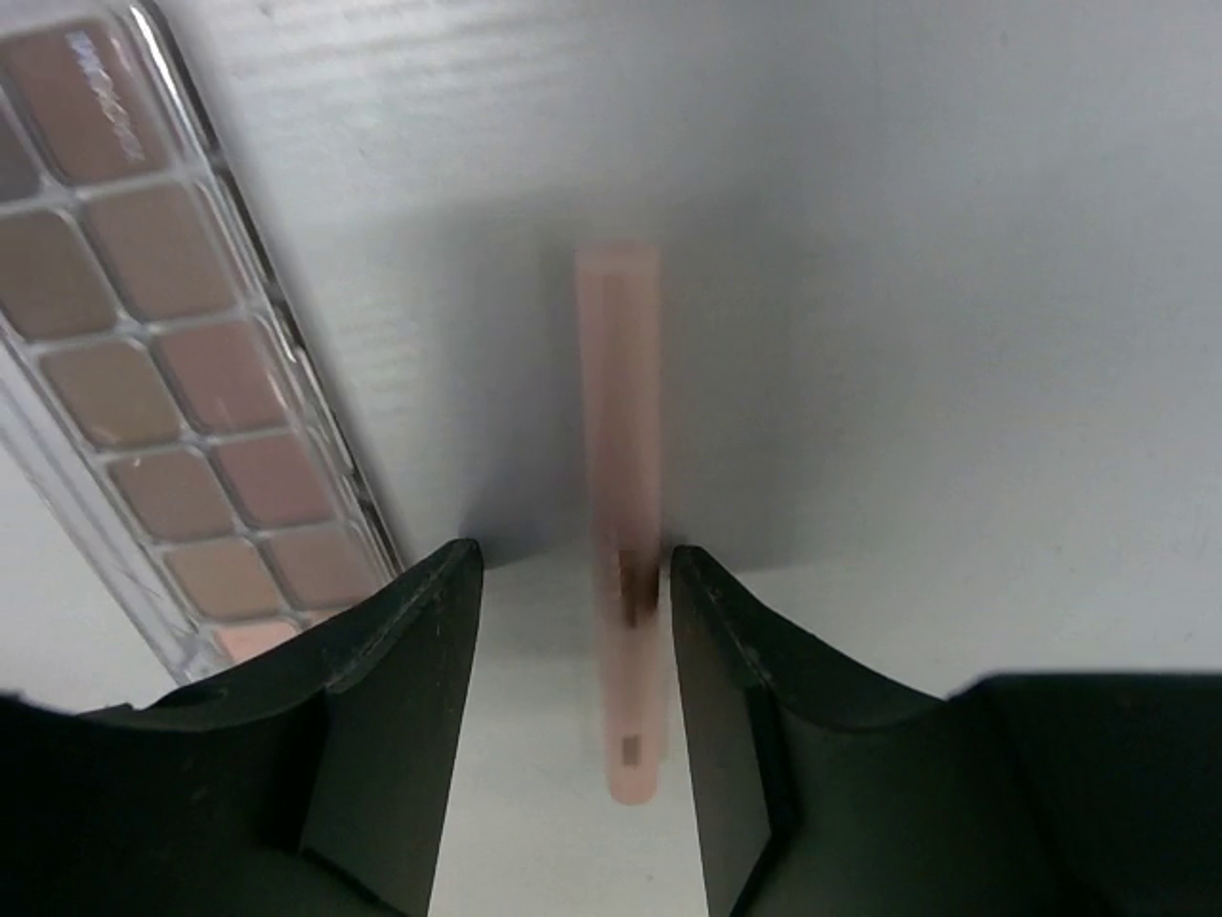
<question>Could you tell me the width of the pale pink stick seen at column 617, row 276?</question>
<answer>1.3 cm.</answer>
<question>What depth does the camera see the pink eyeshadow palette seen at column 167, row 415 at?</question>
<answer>12.8 cm.</answer>
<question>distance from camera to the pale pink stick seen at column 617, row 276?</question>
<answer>11.5 cm.</answer>
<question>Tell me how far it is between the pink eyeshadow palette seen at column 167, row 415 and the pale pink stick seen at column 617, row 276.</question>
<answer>8.1 cm.</answer>
